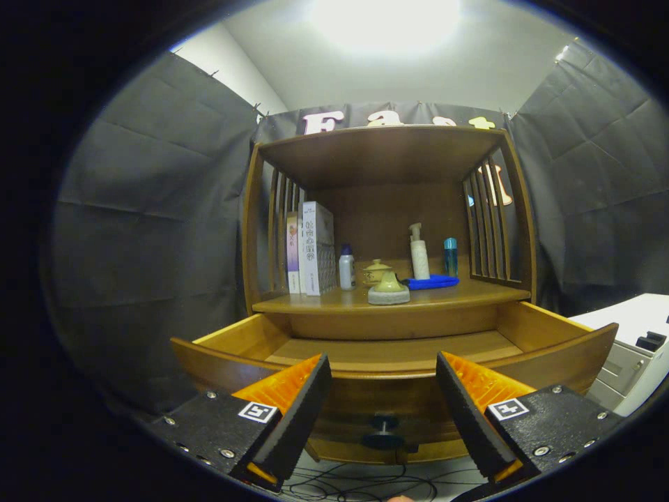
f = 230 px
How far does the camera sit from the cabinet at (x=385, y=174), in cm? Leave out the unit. 62.7
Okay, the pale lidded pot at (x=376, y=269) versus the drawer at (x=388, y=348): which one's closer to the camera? drawer
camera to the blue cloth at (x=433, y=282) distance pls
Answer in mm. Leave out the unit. 507
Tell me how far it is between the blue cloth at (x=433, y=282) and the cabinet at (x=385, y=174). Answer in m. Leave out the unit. 0.378
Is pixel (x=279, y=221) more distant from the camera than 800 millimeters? No.
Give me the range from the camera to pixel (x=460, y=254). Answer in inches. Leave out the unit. 25.3
